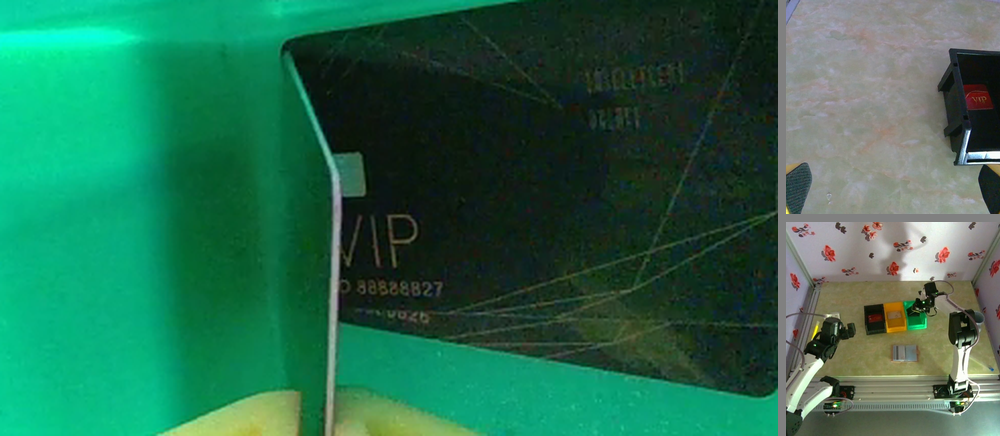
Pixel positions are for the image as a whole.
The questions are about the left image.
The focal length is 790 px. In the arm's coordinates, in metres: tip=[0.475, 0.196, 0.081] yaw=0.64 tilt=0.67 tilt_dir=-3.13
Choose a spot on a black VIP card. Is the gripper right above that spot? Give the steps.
Black VIP card: at (599, 179)
Going straight down, the gripper lands at: (485, 301)
Offset right in the picture ~ 0.020 m
Offset up in the picture ~ 0.023 m
Picture right, in the arm's axes = (cos(yaw), sin(yaw)) = (cos(0.64), sin(0.64)) = (0.802, 0.597)
Picture up, in the arm's axes = (-sin(yaw), cos(yaw)) = (-0.597, 0.802)
Move = offset right * picture right + offset up * picture up = 0.020 * (0.802, 0.597) + 0.023 * (-0.597, 0.802) = (0.002, 0.030) m
New position = tip + move = (0.475, 0.196) + (0.002, 0.030) = (0.477, 0.226) m
Distance to move = sqrt(0.002**2 + 0.030**2) = 0.030 m
Lined up (within 0.02 m)? 0.030 >= 0.02, so no
